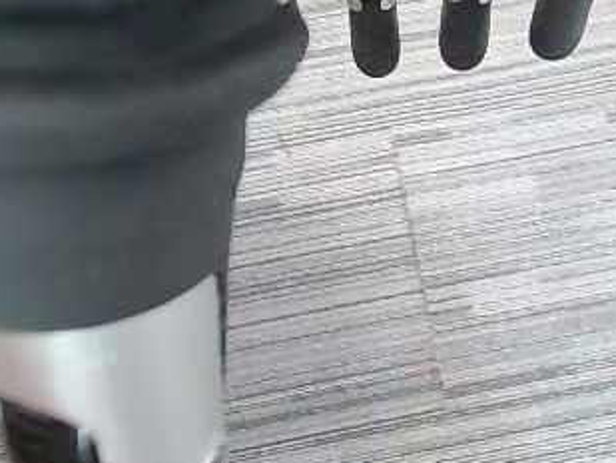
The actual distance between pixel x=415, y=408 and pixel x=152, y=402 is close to 0.491 metres.
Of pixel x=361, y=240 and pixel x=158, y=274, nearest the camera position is pixel x=158, y=274.
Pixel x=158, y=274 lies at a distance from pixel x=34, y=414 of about 0.020 metres.
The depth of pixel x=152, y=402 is 0.070 metres.
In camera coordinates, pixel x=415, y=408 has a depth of 0.530 metres.
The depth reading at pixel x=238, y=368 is 0.562 metres.
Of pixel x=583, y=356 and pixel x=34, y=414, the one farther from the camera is pixel x=583, y=356.
